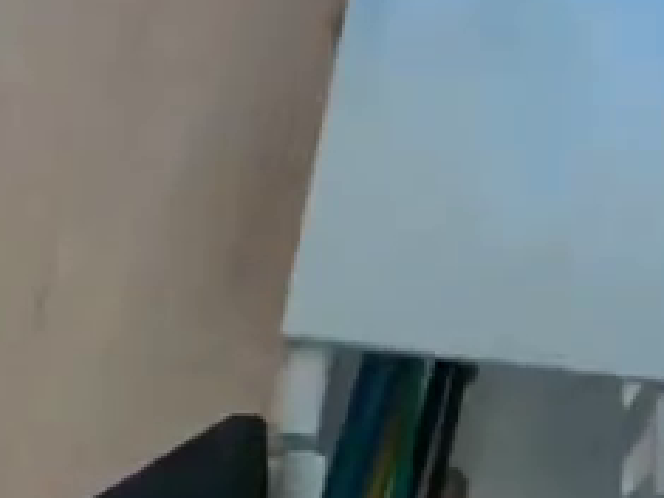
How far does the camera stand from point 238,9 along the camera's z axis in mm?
200

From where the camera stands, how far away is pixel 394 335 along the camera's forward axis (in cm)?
10.2

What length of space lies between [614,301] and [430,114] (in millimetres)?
33

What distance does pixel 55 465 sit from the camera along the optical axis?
0.148m

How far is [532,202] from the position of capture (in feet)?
0.358

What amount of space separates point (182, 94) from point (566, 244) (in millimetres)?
105

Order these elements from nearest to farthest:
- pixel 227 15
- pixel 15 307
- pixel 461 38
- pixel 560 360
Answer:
pixel 560 360, pixel 461 38, pixel 15 307, pixel 227 15

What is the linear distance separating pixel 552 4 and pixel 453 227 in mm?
38

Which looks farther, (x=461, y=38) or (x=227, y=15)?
(x=227, y=15)

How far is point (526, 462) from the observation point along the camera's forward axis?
0.145 meters

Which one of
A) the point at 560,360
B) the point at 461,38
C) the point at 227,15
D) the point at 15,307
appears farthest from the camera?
the point at 227,15

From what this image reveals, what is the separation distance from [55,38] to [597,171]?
0.129m

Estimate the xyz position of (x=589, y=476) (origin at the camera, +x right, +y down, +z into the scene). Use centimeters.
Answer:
(4.2, 3.7, 14.4)

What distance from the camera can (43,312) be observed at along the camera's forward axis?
163 mm

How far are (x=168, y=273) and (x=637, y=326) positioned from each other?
0.091 m

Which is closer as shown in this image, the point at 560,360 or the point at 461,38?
the point at 560,360

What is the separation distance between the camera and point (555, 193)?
0.109m

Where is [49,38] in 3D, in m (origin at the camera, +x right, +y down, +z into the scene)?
(-0.058, -0.043, 0.197)

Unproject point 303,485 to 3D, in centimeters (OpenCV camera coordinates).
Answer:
(-0.3, 2.5, 9.6)

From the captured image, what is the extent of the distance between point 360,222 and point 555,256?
0.023 m

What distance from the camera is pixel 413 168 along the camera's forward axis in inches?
4.40

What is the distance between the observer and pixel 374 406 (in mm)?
111
